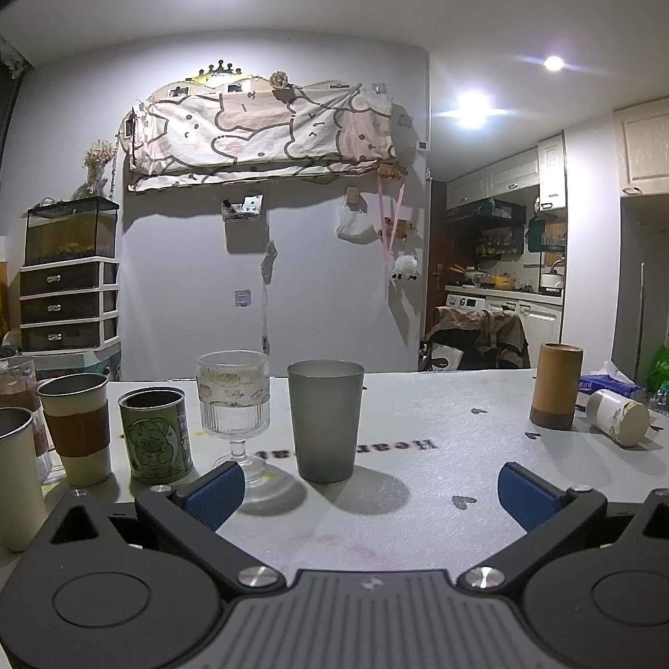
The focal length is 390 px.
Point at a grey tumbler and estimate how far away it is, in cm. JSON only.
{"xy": [324, 389], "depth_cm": 34.5}
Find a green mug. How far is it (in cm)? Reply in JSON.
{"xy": [153, 414], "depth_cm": 32.0}
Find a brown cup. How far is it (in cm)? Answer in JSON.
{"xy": [559, 361], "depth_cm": 50.1}
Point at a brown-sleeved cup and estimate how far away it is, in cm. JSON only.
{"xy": [76, 409], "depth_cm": 28.0}
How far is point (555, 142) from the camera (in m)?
1.834
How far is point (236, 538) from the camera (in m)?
0.275
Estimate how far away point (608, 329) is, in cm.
167.3
